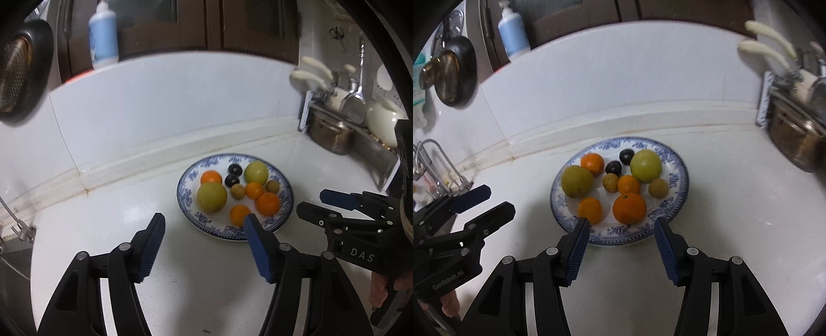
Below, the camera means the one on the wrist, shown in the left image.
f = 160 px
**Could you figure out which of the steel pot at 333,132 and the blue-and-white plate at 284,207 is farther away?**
The steel pot.

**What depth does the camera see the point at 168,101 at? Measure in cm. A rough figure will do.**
29 cm.

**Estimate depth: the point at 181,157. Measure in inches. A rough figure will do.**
15 in.

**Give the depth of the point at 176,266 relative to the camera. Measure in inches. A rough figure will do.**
7 in.

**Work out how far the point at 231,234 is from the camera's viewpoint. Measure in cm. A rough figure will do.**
21 cm.

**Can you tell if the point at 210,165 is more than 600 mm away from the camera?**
No.

